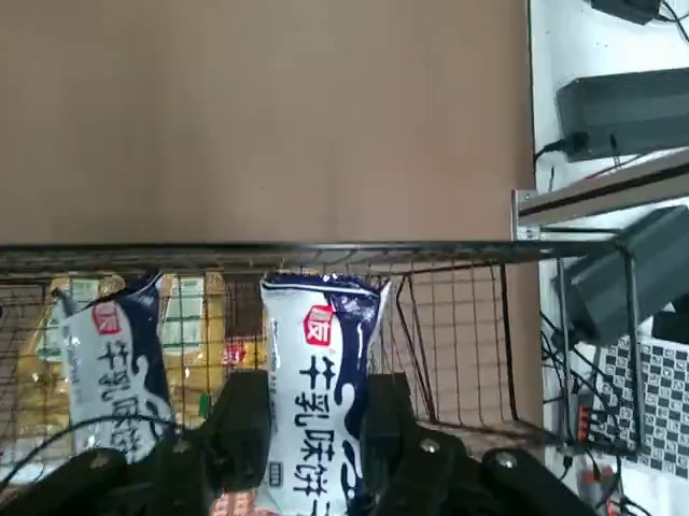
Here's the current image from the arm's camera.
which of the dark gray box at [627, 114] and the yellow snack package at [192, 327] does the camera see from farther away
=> The dark gray box
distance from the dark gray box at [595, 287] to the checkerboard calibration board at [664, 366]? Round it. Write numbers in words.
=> Seven inches
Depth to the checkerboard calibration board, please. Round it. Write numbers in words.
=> Twenty-five inches
